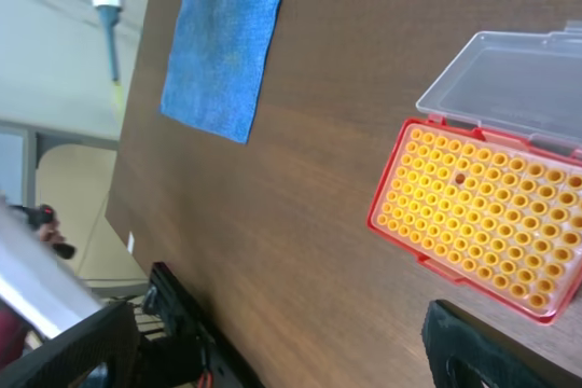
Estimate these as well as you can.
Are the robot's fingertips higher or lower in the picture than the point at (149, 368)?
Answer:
Higher
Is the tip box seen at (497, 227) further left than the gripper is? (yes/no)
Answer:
No
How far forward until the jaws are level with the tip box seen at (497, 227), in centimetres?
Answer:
9.8
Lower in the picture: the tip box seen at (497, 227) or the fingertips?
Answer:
The fingertips
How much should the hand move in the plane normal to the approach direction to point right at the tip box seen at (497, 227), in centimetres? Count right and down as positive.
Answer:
(12.3, 3.8)
